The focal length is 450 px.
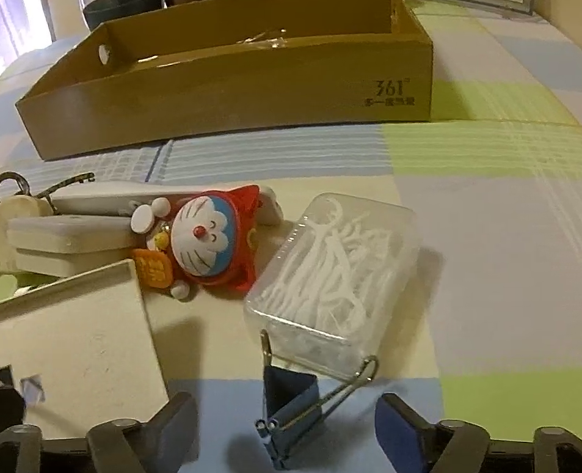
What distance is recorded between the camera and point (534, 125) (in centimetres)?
32.4

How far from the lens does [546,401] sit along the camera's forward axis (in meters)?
0.166

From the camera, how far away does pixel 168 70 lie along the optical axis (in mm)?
313

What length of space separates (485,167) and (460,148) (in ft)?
0.087

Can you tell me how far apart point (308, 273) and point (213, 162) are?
6.11 inches

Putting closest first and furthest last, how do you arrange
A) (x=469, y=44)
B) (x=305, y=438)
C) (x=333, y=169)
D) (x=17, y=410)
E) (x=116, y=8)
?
(x=17, y=410) → (x=305, y=438) → (x=333, y=169) → (x=469, y=44) → (x=116, y=8)

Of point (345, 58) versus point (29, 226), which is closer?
point (29, 226)

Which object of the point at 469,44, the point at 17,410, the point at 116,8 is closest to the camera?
the point at 17,410

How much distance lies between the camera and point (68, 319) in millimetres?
168

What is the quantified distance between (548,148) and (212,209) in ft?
0.823

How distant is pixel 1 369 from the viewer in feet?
0.551

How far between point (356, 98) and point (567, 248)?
0.181 meters

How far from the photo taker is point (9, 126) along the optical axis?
451mm

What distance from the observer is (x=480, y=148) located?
30.4 centimetres

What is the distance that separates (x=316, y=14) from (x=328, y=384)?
0.426 m

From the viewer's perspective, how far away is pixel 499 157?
0.295 meters

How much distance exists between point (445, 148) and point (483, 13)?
14.66 inches

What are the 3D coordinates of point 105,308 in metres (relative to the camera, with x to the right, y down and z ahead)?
(-0.074, 0.027, 0.170)

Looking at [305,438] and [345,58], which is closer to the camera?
[305,438]

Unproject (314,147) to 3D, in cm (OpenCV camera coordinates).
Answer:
(1.6, -6.3, 32.2)

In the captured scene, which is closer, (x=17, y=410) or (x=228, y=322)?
(x=17, y=410)

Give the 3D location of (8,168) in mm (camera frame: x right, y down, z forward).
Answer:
(-270, -73, 377)

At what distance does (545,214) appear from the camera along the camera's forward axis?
0.250m
